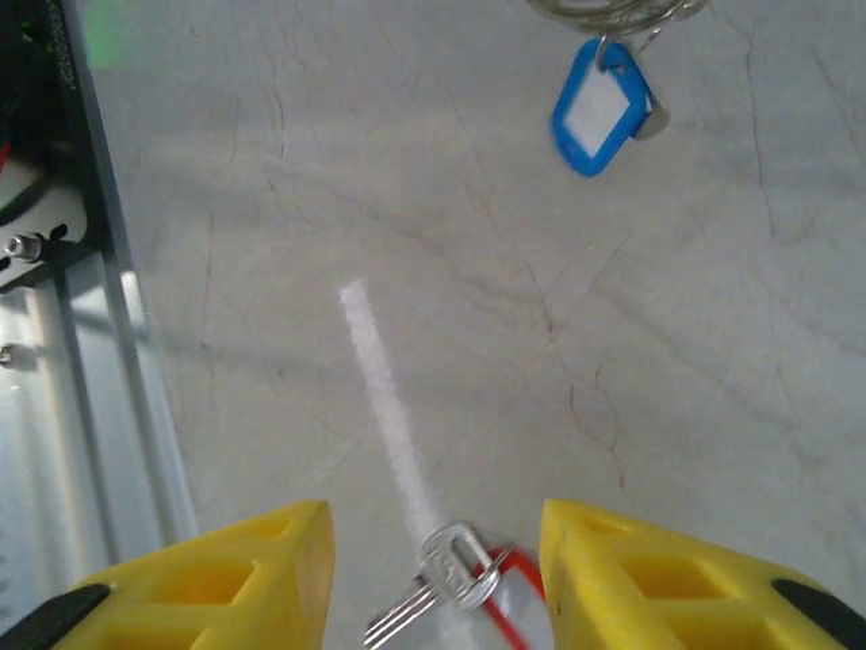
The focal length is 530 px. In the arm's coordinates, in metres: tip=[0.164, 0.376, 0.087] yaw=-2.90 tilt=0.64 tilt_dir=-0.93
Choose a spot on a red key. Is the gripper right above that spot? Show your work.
Red key: at (467, 580)
Going straight down, the gripper lands at: (503, 466)
Offset right in the picture ≈ -0.012 m
Offset up in the picture ≈ -0.036 m
Picture right, in the arm's axes = (cos(yaw), sin(yaw)) = (cos(-2.90), sin(-2.90)) = (-0.971, -0.239)
Picture up, in the arm's axes = (-sin(yaw), cos(yaw)) = (0.239, -0.971)
Move = offset right · picture right + offset up · picture up = -0.012 · (-0.971, -0.239) + (-0.036) · (0.239, -0.971) = (0.003, 0.038) m
Goal = tip + move = (0.164, 0.376) + (0.003, 0.038) = (0.167, 0.414) m
Length of the move = √(0.003² + 0.038²) = 0.038 m
Lined up (within 0.02 m)? 0.038 ≥ 0.02, so no
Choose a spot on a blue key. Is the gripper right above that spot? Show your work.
Blue key: at (600, 115)
Going straight down, the gripper lands at: (503, 466)
Offset right in the picture ≈ 0.034 m
Offset up in the picture ≈ 0.100 m
Picture right, in the arm's axes = (cos(yaw), sin(yaw)) = (cos(-2.90), sin(-2.90)) = (-0.971, -0.239)
Picture up, in the arm's axes = (-sin(yaw), cos(yaw)) = (0.239, -0.971)
Move = offset right · picture right + offset up · picture up = 0.034 · (-0.971, -0.239) + 0.100 · (0.239, -0.971) = (-0.009, -0.105) m
Goal = tip + move = (0.164, 0.376) + (-0.009, -0.105) = (0.155, 0.271) m
Length of the move = √((-0.009)² + (-0.105)²) = 0.105 m
Lined up (within 0.02 m)? 0.105 ≥ 0.02, so no
